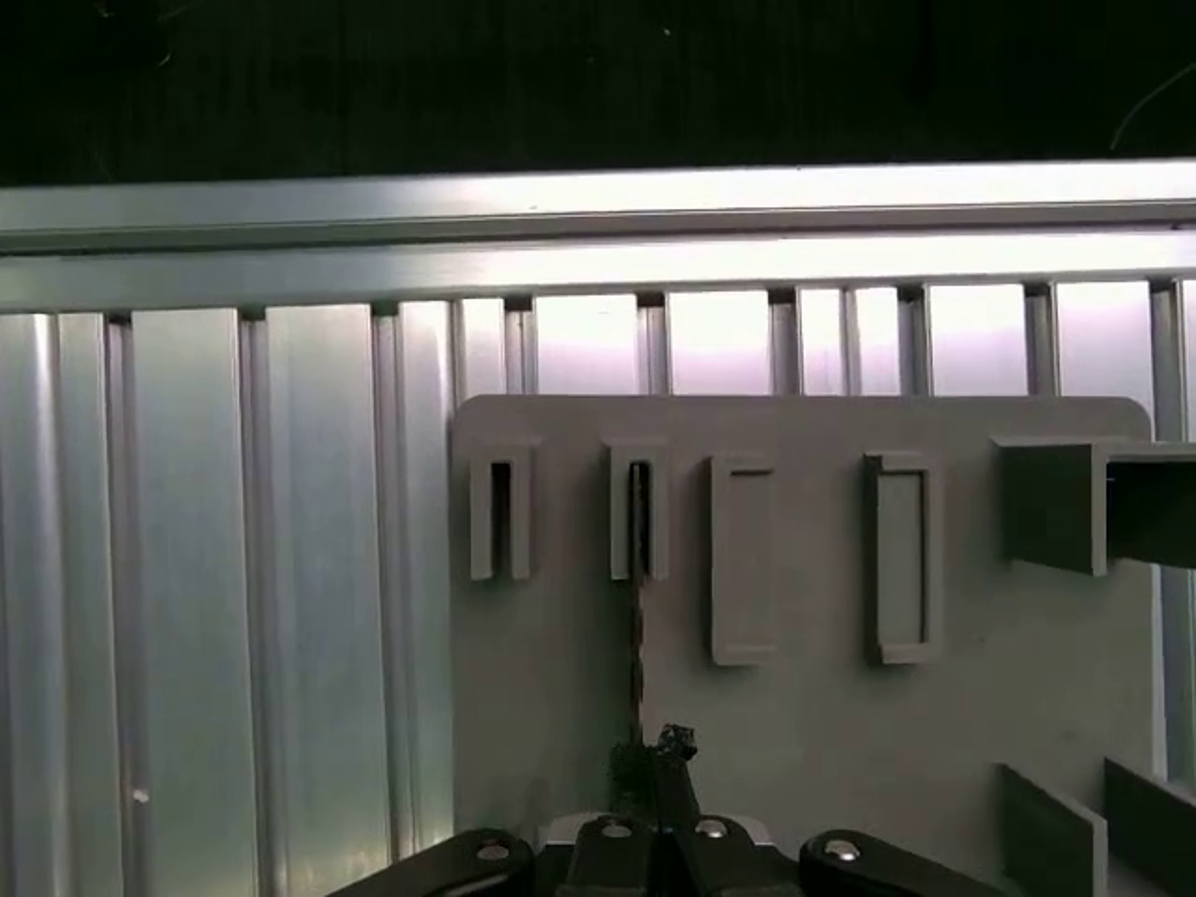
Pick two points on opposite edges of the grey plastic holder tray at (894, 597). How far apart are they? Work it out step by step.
Physical span ≈ 20.5 cm
Opposite edges: (454, 645), (1149, 647)
Span in pixels = √((1149 - 454)² + (647 - 645)²) = 695 px
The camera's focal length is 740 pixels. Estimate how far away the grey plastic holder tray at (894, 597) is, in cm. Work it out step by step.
Depth = focal length · physical span / span in pixels = 740 · 20.5 / 695 = 21.8 cm
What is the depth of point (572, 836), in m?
0.12
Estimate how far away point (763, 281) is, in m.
0.22
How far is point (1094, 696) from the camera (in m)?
0.22
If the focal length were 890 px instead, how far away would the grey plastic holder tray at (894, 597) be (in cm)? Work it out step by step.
Depth = focal length · physical span / span in pixels = 890 · 20.5 / 695 = 26.3 cm
